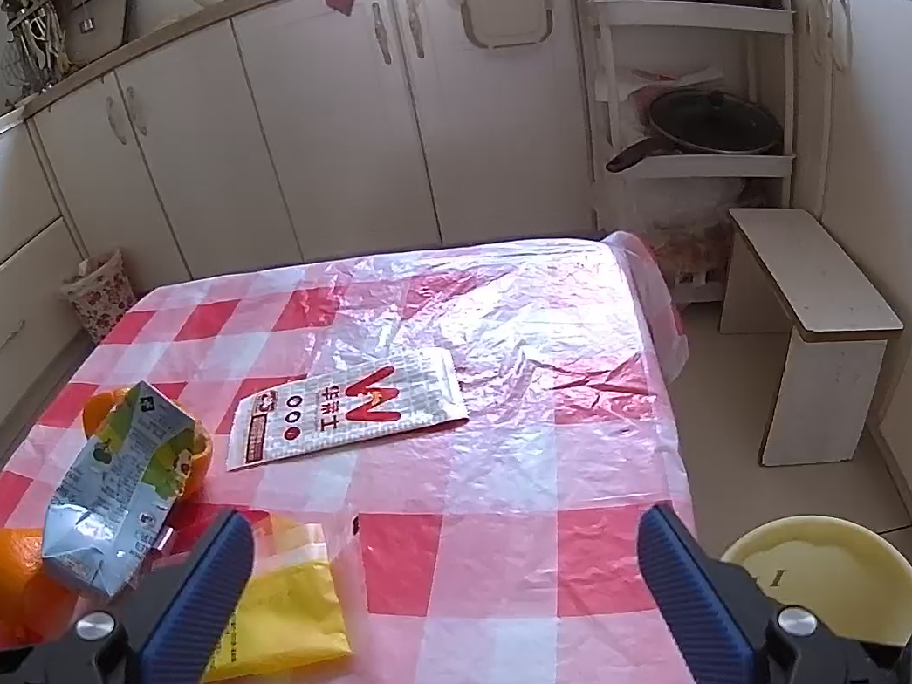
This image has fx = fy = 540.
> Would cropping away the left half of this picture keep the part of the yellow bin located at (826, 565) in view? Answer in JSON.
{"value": "yes"}
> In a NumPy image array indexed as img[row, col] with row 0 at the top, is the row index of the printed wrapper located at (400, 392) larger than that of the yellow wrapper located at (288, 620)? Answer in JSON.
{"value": "no"}
